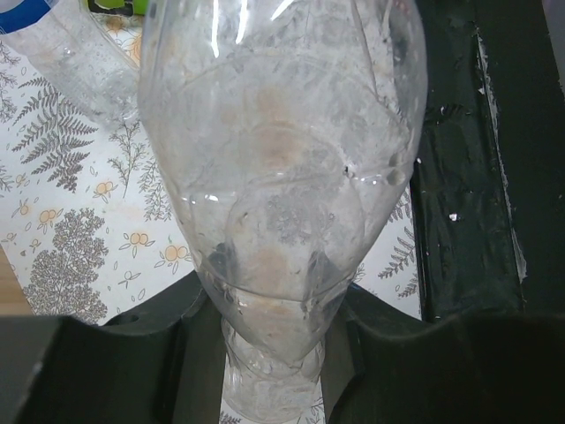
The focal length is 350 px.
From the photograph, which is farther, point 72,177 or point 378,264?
point 72,177

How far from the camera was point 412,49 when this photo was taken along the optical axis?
6.7 cm

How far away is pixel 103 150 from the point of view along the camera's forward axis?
1.067 ft

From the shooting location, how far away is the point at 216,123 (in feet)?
0.217

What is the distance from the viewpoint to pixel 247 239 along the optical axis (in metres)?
0.070

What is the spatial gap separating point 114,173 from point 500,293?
1.093 feet

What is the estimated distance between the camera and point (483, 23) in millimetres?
301

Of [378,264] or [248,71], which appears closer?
[248,71]

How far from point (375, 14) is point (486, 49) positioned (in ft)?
0.988

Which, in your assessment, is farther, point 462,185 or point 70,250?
point 70,250

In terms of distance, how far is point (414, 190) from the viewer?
277mm

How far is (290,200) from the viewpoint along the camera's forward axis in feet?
0.221

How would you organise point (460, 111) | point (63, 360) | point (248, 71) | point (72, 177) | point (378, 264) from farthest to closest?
point (72, 177)
point (460, 111)
point (378, 264)
point (248, 71)
point (63, 360)

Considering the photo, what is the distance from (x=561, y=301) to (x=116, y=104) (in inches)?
15.61

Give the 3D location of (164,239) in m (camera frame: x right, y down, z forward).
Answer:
(-0.094, 0.021, 0.295)

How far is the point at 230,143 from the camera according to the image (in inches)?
2.62

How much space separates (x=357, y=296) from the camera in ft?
0.305

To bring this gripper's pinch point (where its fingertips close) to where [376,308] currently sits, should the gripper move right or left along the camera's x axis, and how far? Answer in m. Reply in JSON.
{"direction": "right", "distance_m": 0.026}

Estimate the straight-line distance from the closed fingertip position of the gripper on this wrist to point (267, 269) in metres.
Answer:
0.078

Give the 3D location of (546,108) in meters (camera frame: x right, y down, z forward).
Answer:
(0.217, -0.086, 0.274)

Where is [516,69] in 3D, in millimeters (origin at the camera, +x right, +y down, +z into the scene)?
(202, -122, 286)

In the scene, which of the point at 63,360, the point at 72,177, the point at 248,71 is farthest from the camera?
the point at 72,177

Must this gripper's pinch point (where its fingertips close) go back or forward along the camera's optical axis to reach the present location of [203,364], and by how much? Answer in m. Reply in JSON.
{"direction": "back", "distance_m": 0.058}

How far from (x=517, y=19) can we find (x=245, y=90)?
34.8 centimetres

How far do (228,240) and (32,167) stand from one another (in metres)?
0.350

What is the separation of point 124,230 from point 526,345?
1.022 feet

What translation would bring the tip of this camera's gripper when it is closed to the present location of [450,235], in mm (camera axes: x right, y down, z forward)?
(136, -2, 116)
